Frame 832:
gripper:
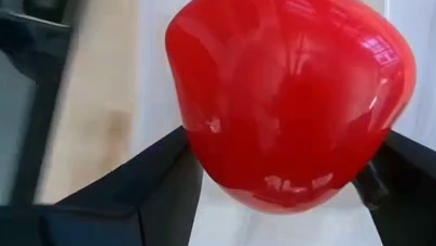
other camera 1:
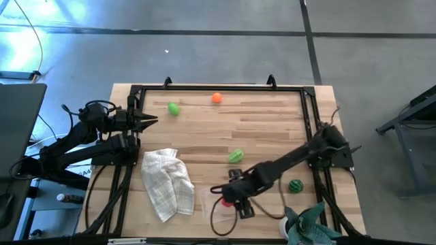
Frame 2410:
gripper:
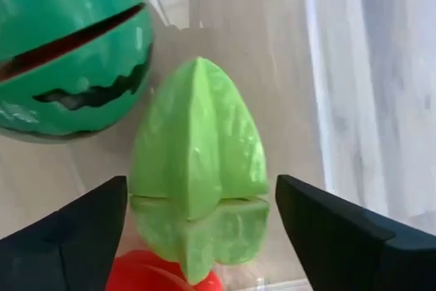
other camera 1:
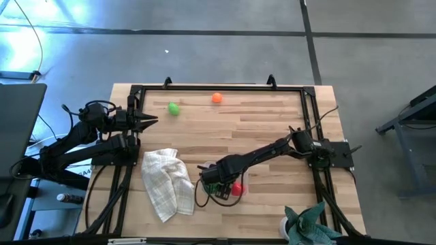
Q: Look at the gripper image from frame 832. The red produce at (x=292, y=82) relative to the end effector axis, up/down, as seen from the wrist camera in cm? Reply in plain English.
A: Aligning the fingers with the red produce at (x=292, y=82), as seen in the wrist camera, takes a vertical move of 2.9cm up.
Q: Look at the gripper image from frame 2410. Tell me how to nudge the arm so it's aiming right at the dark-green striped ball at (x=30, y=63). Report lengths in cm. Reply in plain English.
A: You point straight at the dark-green striped ball at (x=30, y=63) after moving 4.5cm to the left and 5.0cm up.
